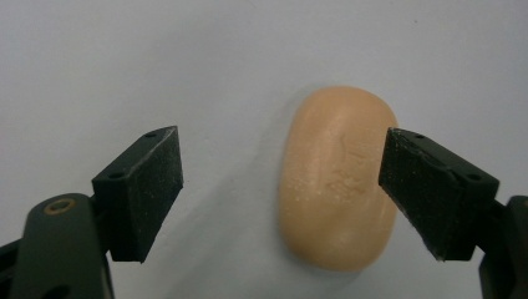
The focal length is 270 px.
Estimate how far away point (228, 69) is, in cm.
16.6
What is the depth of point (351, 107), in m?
0.136
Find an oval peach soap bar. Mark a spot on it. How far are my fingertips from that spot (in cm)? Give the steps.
Where the fingertips would meet: pixel (276, 137), depth ≈ 10.8 cm
Oval peach soap bar: pixel (336, 207), depth ≈ 12.2 cm
Ahead = object depth - fingertip depth = 12.2 - 10.8 = 1.4 cm
Right of the fingertips ≈ 2.8 cm
Down from the fingertips ≈ 3.1 cm
Distance = √(ahead² + right² + down²) = √(1.4² + 2.8² + 3.1²) = 4.4 cm
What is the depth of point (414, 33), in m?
0.174
